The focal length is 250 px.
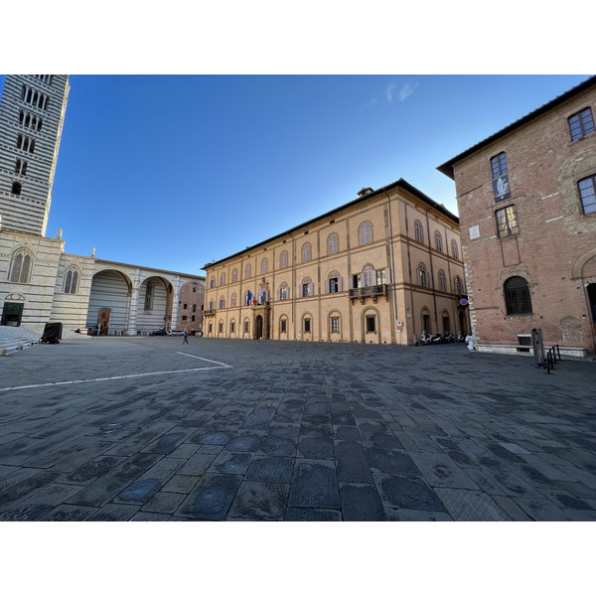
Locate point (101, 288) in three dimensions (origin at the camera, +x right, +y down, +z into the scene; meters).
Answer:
(-30.23, -1.45, 38.88)

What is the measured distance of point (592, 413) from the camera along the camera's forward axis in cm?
373

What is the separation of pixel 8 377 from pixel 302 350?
10.7m

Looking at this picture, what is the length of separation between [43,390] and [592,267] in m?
17.3

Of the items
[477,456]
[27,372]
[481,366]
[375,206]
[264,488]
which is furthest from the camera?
[375,206]

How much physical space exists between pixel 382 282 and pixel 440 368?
12.2 meters

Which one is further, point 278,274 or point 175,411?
point 278,274

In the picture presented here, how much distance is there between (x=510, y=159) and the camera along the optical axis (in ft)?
41.9

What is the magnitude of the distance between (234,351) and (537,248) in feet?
50.3

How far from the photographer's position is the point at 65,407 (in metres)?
3.69

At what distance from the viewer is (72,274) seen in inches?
1230

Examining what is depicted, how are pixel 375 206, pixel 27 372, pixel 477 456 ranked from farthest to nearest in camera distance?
pixel 375 206
pixel 27 372
pixel 477 456

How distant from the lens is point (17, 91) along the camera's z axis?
28719 mm

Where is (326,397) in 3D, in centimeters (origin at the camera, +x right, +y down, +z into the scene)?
(48, 170, 430)

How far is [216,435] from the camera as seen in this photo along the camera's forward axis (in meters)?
2.78

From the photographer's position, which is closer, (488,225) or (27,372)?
(27,372)

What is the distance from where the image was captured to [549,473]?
2139 mm

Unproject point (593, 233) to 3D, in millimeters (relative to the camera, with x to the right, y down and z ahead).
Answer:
(11612, -2518, 9914)

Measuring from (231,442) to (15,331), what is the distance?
91.5 feet

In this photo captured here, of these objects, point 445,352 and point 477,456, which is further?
point 445,352

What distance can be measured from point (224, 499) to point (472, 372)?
7.44 metres

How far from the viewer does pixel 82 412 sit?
3.49 meters

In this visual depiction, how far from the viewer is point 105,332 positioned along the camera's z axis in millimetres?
38375
